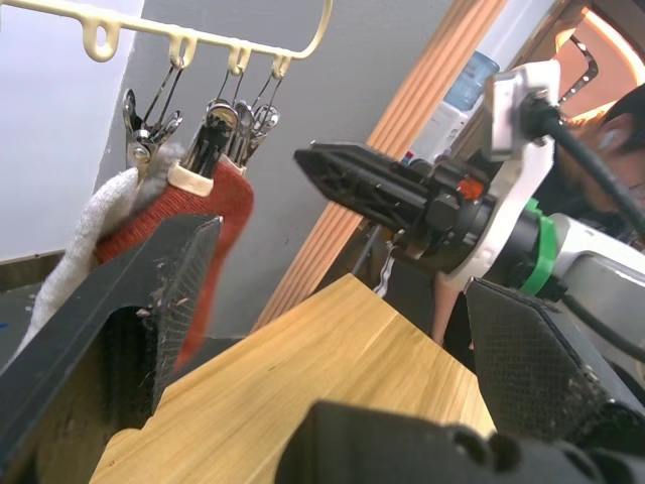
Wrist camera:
Q1. What is the depth value of the spot at column 434, row 255? (Unit: millimeters) Reply in plain English.
A1. The distance from the camera to the spot at column 434, row 255 is 196 mm.

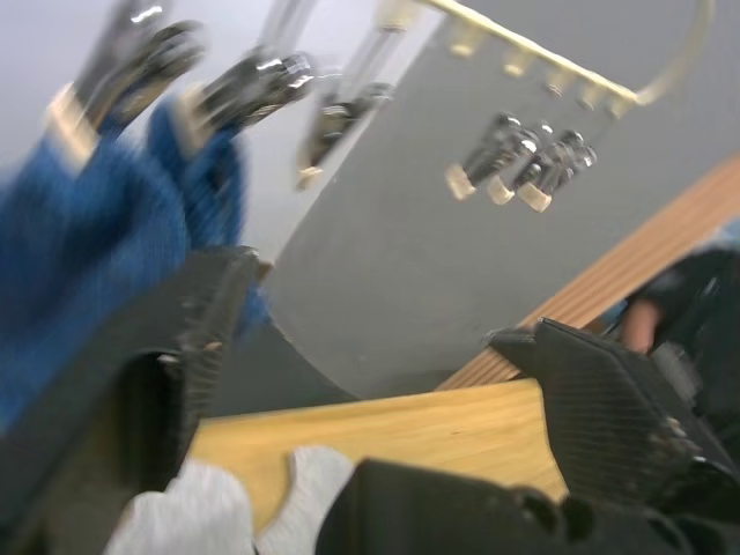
Q2. What is the depth value of the spot at column 63, row 392? (Unit: millimeters) Reply in plain English.
A2. The distance from the camera to the spot at column 63, row 392 is 62 mm.

